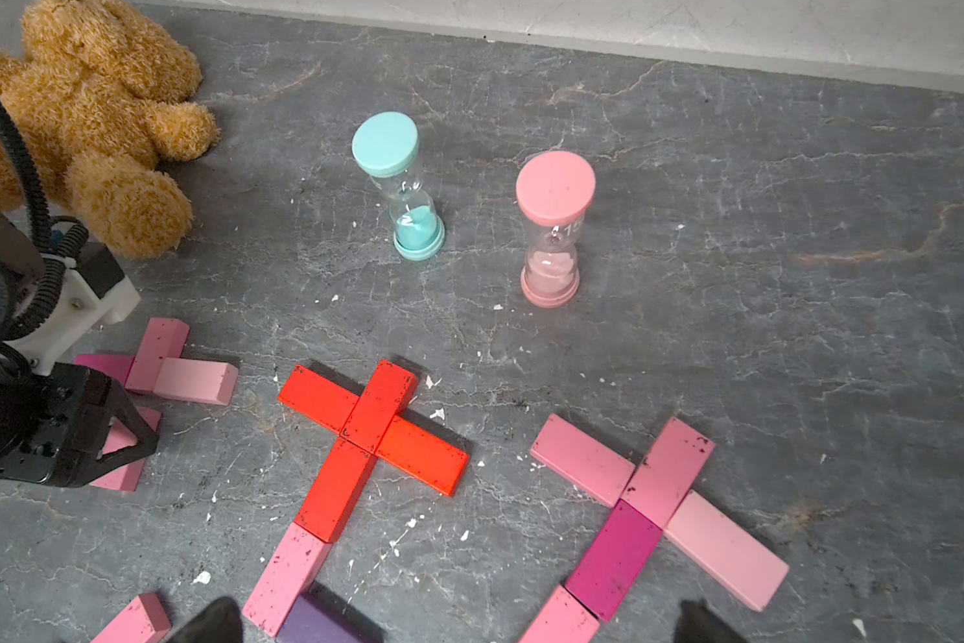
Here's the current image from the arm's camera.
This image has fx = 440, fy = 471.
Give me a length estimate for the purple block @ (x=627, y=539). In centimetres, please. 6.0 cm
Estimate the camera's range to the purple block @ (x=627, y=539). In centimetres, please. 25.7 cm
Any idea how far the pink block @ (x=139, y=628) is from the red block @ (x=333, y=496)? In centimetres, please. 15.0 cm
